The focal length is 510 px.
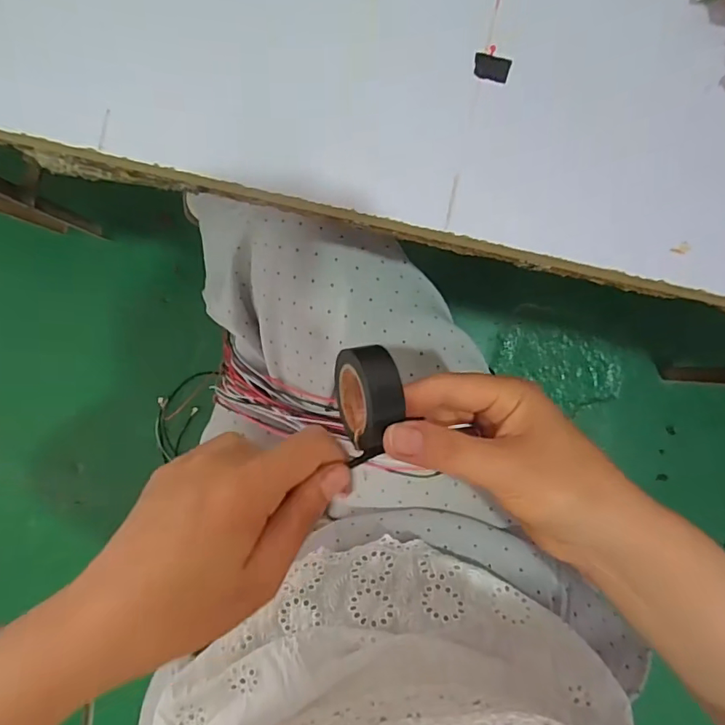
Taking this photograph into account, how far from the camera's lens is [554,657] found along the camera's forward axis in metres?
0.341

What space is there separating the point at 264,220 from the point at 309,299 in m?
0.073

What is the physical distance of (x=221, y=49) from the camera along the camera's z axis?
105.1cm

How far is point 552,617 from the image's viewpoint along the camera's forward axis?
351mm

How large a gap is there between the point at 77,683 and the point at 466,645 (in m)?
0.221

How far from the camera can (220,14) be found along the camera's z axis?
1.028 meters

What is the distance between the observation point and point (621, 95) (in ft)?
1.167

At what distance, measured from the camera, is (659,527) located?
23.7 cm

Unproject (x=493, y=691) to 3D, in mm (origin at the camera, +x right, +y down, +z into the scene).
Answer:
(79, 199, 309)

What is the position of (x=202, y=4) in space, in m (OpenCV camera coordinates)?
(-0.316, -0.706, 1.011)

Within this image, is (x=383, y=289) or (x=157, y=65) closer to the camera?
(x=383, y=289)

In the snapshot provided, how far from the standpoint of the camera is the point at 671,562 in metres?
0.236

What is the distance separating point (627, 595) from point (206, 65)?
117.0 centimetres

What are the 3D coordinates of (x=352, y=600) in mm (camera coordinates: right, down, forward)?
(-7, 160, 343)

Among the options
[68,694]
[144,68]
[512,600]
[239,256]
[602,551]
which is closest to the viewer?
[68,694]

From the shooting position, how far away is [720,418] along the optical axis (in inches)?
40.89

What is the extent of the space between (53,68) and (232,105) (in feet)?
1.089

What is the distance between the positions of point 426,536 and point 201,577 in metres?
0.214

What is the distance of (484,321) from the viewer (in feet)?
3.414

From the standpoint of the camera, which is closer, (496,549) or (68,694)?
(68,694)

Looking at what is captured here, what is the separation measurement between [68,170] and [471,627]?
363mm

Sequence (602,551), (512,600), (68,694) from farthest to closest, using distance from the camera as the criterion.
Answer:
(512,600) → (602,551) → (68,694)

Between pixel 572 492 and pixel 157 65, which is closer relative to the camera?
pixel 572 492
